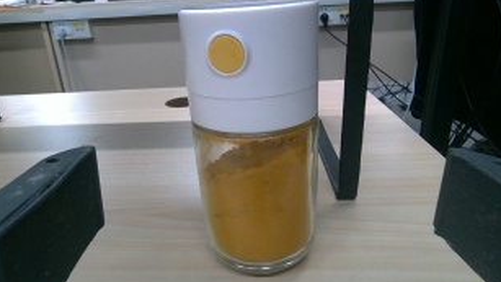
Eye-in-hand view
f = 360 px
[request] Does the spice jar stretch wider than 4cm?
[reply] yes
